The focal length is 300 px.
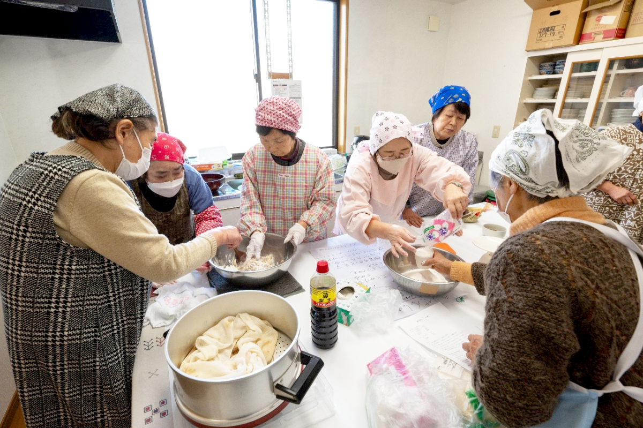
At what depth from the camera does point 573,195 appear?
0.74m

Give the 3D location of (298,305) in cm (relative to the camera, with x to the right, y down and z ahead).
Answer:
(-8, 33, 108)

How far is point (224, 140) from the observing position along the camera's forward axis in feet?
11.2

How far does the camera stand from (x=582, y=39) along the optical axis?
107 inches

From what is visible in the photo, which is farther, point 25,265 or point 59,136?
point 59,136

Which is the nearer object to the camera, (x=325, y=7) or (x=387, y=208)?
(x=387, y=208)

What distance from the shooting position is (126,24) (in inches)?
98.5

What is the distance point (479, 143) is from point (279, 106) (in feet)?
11.0

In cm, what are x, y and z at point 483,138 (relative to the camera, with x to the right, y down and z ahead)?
(208, -97, 380)

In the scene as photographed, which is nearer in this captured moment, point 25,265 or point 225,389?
point 225,389

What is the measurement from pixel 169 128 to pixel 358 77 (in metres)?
2.22

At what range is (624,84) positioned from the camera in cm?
265

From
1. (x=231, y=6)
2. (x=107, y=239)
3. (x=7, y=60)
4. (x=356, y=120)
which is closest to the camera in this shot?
(x=107, y=239)

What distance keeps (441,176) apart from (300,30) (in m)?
2.75

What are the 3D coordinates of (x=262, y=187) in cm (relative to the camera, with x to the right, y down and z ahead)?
(-32, -14, 160)

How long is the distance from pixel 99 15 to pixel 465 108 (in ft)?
8.33

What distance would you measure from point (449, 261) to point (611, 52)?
2871mm

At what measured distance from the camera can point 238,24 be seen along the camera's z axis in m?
3.08

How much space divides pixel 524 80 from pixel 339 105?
6.72ft

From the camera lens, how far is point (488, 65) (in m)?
3.60

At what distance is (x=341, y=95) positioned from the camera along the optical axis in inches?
144

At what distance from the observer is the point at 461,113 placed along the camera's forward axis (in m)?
2.03

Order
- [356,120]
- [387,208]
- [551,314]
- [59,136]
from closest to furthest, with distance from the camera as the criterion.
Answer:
[551,314], [59,136], [387,208], [356,120]
